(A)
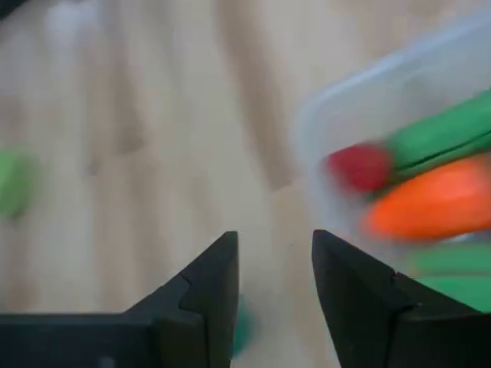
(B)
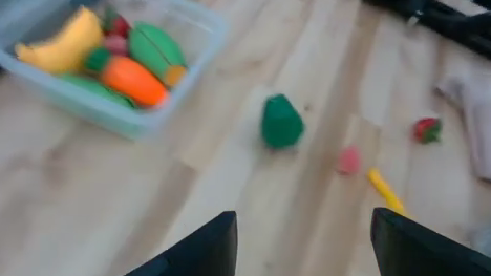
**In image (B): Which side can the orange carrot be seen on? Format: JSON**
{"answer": "left"}

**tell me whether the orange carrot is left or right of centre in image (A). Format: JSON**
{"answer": "right"}

